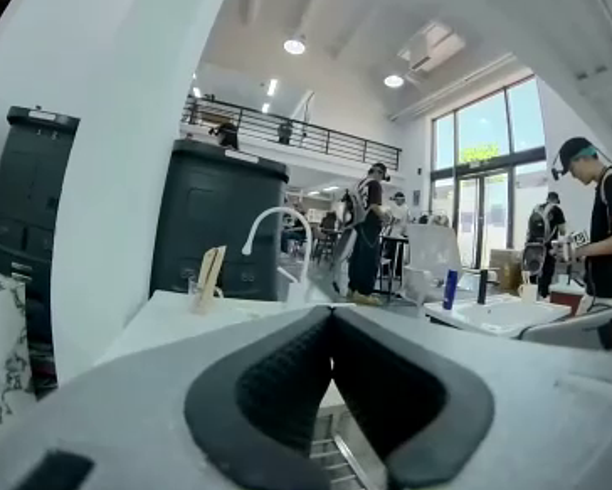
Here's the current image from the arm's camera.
spatial distance the spot at [468, 226] to the cup @ [200, 297] (cm) ... 601
the spot at [392, 118] z distance from camera (cm) ... 625
depth reading for the spot at [392, 24] (cm) ... 388
depth of the cup @ [200, 297] (cm) ... 74
depth separation the spot at [379, 2] to the spot at [517, 147] (cm) ... 51
the spot at [468, 226] z-depth (cm) ... 519
